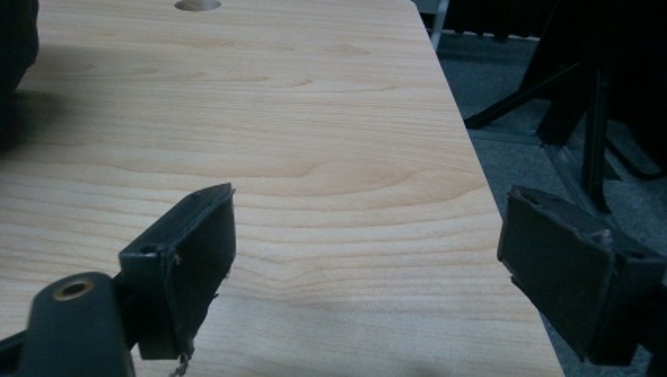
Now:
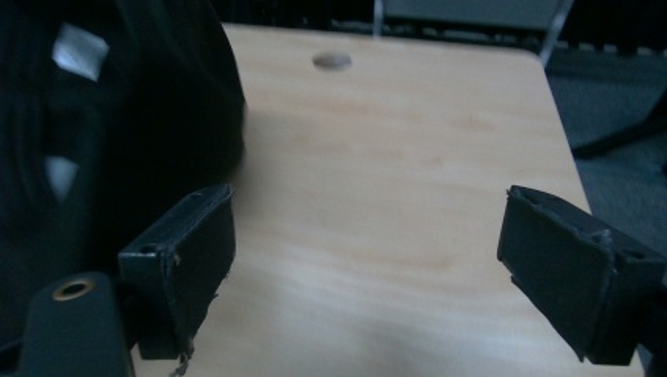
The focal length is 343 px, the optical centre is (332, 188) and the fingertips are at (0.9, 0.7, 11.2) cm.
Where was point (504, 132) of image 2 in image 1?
[379, 57]
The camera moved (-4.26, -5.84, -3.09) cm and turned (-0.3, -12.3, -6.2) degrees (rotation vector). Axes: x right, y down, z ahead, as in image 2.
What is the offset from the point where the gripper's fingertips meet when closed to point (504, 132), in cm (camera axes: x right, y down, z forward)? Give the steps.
In image 1: (379, 57)
Lens distortion: small
Without the rotation = (379, 57) rotated by (0.3, 12.3, 6.2) degrees = (473, 57)
Disparity in y = 57 - 132 = -75 px
Pixels from centre = 57 - 188 = -131 px
Depth = (focal length × move down - pixels from centre × move ahead) / disparity = (343 × (-5.84) - (-131) × (-3.09)) / (-75) = (-2003.12 - 404.79) / (-75) = -2407.91 / (-75) = 32.1 cm
Right of the camera = (x - centre x) × depth / focal length = (504 - 332) × 32.1 / 343 = 16.1 cm
Down from the camera = (y - centre y) × depth / focal length = (132 - 188) × 32.1 / 343 = -5.2 cm
Offset = (right, down, depth) - fingertips = (16.1, -5.2, 32.1) - (0.9, 0.7, 11.2) = (15.2, -5.9, 20.9) cm
Between the fingers? no
